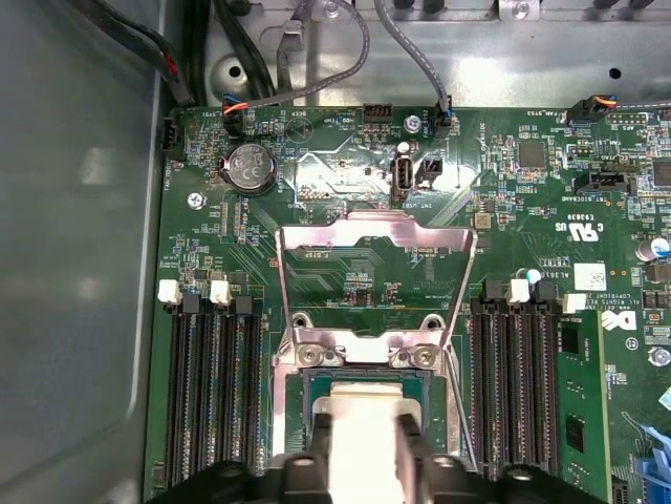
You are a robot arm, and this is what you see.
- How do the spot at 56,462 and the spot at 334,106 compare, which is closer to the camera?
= spot at 56,462
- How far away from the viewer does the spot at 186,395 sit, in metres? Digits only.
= 0.170
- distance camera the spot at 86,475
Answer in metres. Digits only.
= 0.137
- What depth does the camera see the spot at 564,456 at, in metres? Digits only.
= 0.158
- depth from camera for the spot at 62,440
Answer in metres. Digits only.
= 0.125
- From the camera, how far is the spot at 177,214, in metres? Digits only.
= 0.181
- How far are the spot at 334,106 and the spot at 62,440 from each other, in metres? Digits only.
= 0.161
